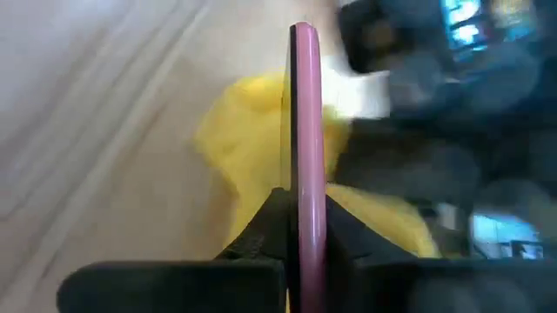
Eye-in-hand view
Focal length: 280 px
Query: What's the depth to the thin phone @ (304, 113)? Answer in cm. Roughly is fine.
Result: 8
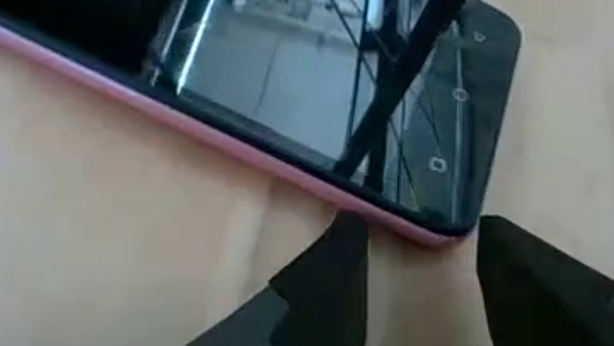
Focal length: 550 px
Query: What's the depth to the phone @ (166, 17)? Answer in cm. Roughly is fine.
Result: 12
